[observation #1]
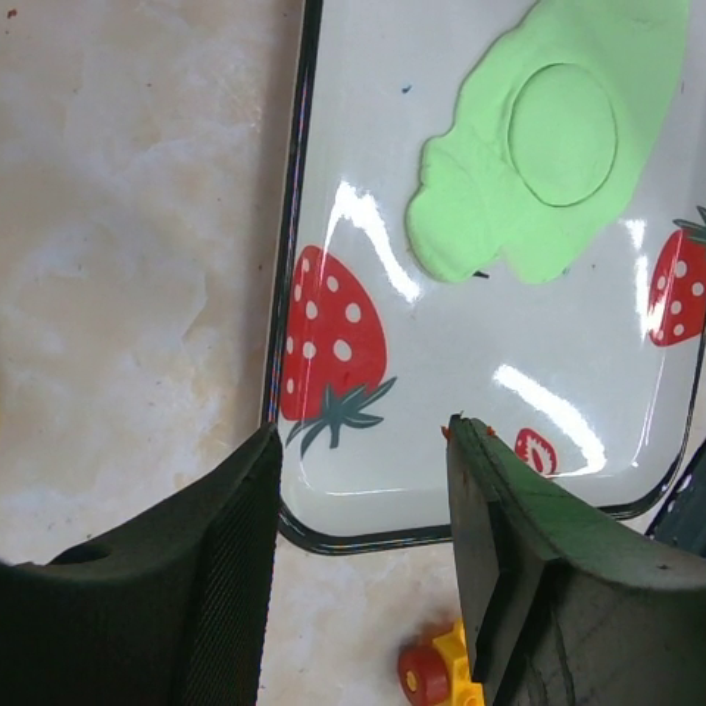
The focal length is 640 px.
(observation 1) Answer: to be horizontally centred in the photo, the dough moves left.
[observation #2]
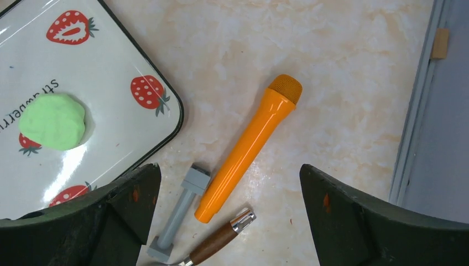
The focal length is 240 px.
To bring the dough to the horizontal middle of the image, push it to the right.
